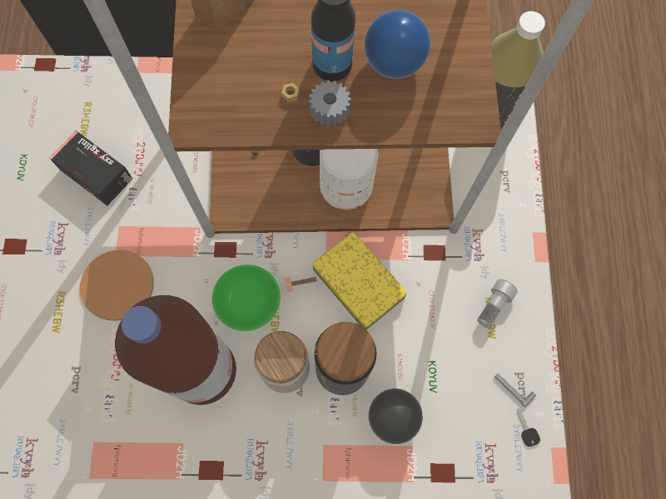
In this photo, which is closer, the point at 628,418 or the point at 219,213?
the point at 219,213

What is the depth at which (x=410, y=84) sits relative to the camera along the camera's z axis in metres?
0.692

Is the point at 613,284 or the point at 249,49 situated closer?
the point at 249,49

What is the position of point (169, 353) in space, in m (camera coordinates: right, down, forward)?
(-0.149, 0.095, 0.601)

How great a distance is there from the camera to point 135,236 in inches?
36.01

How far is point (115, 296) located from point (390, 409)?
395 mm

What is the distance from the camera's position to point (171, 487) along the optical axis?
0.816m

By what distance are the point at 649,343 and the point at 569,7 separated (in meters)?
1.416

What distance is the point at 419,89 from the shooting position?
69.1cm

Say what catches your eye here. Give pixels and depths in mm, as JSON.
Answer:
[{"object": "jar", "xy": [282, 362], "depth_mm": 757}, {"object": "gear", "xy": [330, 96], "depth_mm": 673}]

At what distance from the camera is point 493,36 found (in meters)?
1.944

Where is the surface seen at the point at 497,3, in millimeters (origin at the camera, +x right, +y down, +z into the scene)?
(493, -738, 1979)

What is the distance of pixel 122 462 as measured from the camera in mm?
824

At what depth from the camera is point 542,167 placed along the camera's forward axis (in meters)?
1.816

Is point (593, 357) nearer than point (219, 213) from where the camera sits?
No

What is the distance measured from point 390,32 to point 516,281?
41.7 cm

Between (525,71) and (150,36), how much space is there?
3.312ft

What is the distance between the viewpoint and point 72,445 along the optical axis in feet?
2.720
